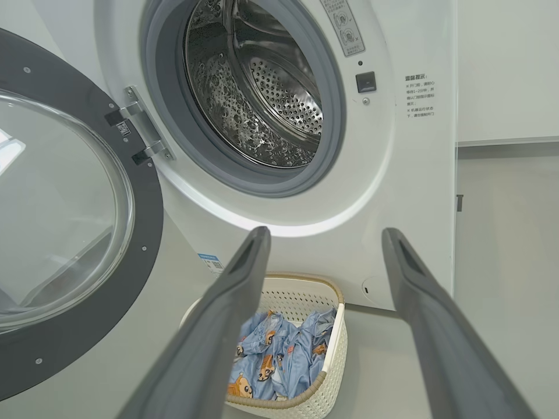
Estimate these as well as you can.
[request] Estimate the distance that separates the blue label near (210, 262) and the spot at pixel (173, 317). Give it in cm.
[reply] 18.0 centimeters
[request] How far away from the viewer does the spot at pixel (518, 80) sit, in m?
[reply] 0.675 meters, roughly.
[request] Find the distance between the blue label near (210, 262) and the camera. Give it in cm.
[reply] Its depth is about 70.5 centimeters.
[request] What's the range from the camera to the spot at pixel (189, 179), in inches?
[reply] 21.8 inches or so.
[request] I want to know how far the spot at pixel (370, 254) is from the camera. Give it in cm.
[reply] Maybe 45.0 centimeters.
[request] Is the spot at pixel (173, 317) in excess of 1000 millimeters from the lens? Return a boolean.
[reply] False
